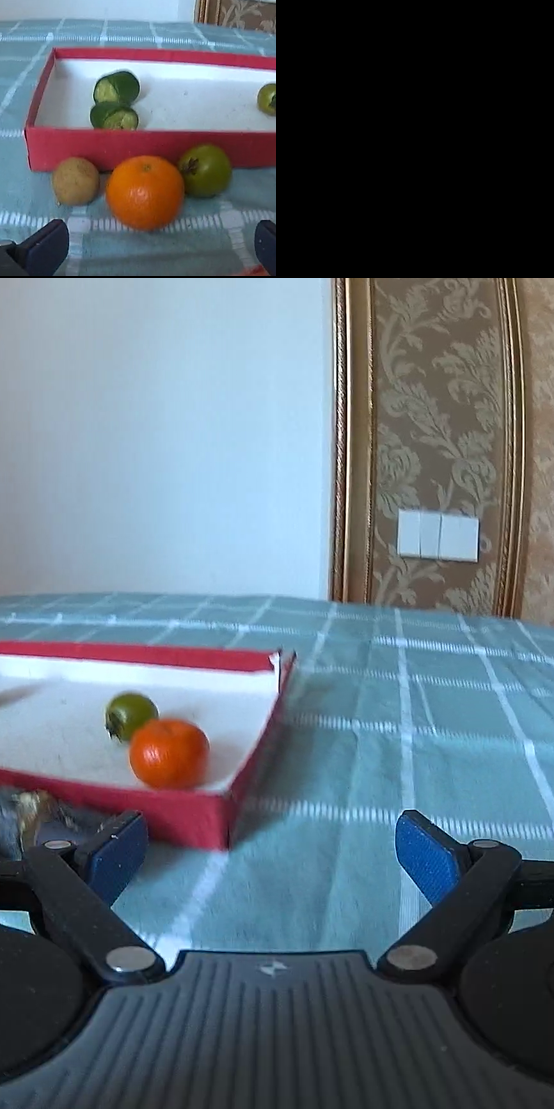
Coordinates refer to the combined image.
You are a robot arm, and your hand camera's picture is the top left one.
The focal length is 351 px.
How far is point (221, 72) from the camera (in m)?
0.403
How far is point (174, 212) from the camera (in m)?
0.181
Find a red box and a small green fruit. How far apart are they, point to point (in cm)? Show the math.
Red box: at (259, 150), depth ~ 24.0 cm
Small green fruit: at (273, 98), depth ~ 32.2 cm
Gap in the image plane ~ 6.0 cm
Depth gap = 32.2 - 24.0 = 8.2 cm
Distance = sqrt(gap in the image plane**2 + depth gap**2) = sqrt(6.0**2 + 8.2**2) = 10.2 cm
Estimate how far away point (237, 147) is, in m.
0.235
